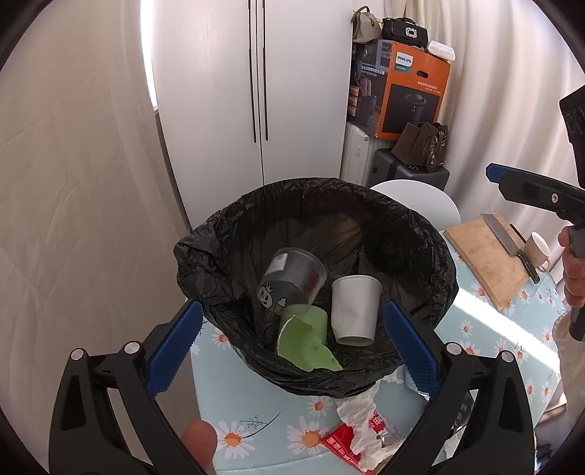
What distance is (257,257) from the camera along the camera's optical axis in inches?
12.18

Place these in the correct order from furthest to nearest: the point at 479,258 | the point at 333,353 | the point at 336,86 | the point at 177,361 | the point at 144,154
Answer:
the point at 336,86
the point at 144,154
the point at 479,258
the point at 333,353
the point at 177,361

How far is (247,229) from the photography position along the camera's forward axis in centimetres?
27.0

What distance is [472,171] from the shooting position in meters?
0.845

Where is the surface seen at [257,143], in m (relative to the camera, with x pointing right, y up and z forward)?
(-0.185, 0.504, 1.120)

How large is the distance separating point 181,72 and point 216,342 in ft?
3.550

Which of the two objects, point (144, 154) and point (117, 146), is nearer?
point (117, 146)

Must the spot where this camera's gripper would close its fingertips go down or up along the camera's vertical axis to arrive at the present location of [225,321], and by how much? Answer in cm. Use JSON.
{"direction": "down", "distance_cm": 2.6}

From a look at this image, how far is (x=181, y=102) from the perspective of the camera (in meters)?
0.834

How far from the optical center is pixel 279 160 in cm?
123.2

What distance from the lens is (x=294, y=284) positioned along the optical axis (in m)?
0.261

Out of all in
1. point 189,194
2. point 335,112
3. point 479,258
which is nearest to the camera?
point 479,258

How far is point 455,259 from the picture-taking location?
42.6 centimetres

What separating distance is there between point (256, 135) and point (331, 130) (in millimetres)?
428

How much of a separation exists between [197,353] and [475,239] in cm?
67.0

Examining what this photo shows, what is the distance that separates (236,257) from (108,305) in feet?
1.200

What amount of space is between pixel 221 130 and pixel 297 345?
3.545 feet

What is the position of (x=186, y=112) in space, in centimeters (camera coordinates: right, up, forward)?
(-51.0, 60.4, 88.0)

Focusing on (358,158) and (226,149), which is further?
(358,158)

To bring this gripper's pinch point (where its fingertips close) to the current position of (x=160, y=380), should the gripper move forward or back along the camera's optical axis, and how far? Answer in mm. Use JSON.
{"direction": "back", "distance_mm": 72}

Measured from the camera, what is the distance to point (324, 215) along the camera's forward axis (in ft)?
1.039

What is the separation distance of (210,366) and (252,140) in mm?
1083

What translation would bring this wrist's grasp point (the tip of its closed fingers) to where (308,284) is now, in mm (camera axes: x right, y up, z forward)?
(21, -22, 139)

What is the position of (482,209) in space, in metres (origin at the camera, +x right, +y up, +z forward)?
(0.958, 0.142, 0.824)

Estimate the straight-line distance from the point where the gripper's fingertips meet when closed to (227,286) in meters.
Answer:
0.071

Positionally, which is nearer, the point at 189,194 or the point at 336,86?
the point at 336,86

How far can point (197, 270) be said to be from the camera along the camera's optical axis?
171 mm
